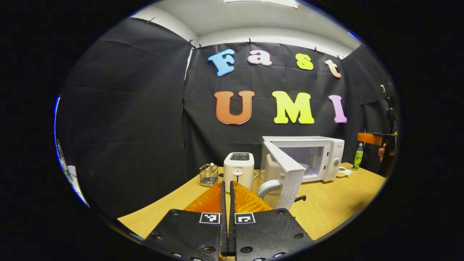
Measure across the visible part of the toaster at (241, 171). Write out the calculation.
Physical span ≈ 10.9 cm
Endpoints: (223, 170), (253, 172)
Span in the image = sqrt((253 - 223)^2 + (172 - 170)^2) = 30 px
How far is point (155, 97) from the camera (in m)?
0.62
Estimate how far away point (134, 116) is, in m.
0.50
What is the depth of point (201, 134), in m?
0.84
